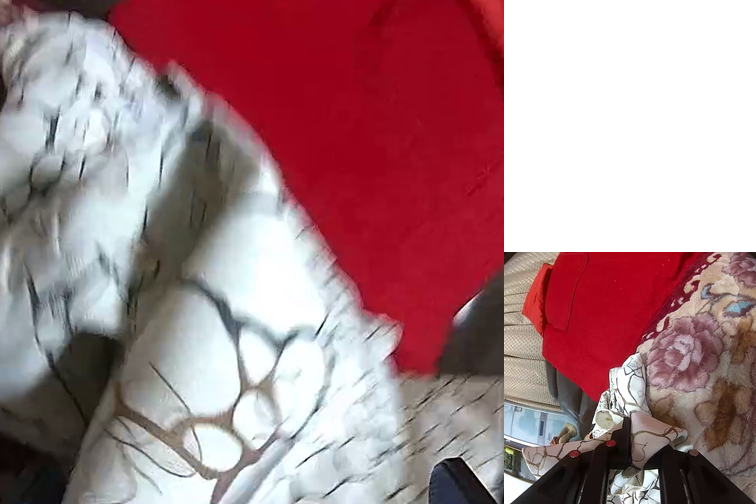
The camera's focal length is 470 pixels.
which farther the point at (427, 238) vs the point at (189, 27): point at (427, 238)
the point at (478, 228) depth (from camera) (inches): 33.9
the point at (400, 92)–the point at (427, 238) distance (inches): 10.7
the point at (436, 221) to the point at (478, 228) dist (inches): 4.8
